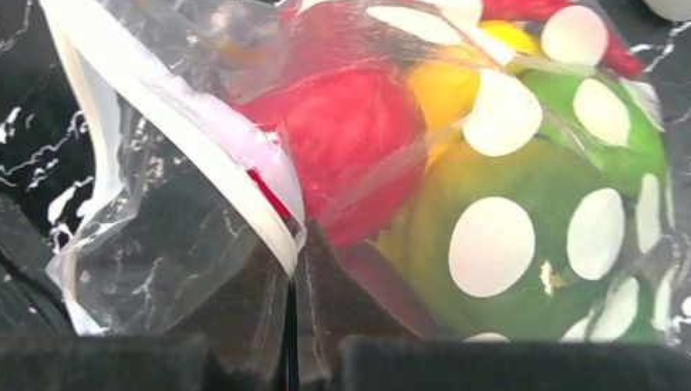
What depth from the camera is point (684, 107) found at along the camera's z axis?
0.31 m

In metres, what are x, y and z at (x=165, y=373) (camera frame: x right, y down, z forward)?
(-0.010, 0.010, 0.034)

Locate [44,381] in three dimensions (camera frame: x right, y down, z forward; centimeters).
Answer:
(-1.6, 1.0, 3.2)

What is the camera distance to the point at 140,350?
0.04 m

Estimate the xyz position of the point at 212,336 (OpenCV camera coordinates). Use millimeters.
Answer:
(-17, 18, 81)

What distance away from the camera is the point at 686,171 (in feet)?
1.02

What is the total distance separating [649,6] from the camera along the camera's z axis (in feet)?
0.99

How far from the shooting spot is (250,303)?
93mm

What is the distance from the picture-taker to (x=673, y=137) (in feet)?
1.02

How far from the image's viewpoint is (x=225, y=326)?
0.276ft

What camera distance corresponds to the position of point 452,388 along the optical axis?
0.03 m

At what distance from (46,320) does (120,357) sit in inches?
15.29

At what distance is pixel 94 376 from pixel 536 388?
0.078 ft

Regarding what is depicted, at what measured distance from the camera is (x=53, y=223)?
0.37 meters
